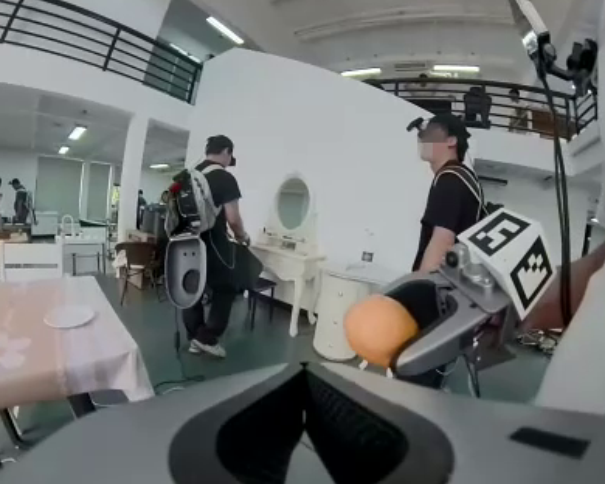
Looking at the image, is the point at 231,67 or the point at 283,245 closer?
the point at 283,245

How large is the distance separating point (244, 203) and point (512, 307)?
2.992 metres

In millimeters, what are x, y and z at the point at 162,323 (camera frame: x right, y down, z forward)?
(-1318, 756, 1930)

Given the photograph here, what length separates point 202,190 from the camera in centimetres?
131.4

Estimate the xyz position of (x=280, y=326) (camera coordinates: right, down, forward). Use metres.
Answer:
(-0.225, 0.844, 2.236)

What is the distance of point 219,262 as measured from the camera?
5.031ft

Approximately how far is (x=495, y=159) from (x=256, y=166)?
3267 millimetres

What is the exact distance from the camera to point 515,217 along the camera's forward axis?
18.1 centimetres

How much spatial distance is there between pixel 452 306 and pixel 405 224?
207.5 centimetres

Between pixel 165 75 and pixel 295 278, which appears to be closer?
pixel 295 278

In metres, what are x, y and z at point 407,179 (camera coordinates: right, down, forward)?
(0.998, -0.607, 2.089)

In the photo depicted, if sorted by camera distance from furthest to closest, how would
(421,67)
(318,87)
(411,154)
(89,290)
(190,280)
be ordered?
1. (421,67)
2. (318,87)
3. (411,154)
4. (190,280)
5. (89,290)

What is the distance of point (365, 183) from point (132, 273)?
8.849 feet

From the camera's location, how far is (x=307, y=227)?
2453 mm

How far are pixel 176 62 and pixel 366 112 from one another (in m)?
3.402

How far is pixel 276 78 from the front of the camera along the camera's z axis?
8.957 feet

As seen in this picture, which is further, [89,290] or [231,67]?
[231,67]

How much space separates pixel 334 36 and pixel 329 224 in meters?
5.496

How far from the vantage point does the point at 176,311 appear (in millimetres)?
2200

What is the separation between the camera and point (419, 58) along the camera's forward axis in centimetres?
460.4

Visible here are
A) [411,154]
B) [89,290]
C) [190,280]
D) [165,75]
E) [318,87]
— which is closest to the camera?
[89,290]

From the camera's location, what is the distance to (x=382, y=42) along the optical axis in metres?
4.573

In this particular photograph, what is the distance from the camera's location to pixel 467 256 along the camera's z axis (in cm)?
21.1
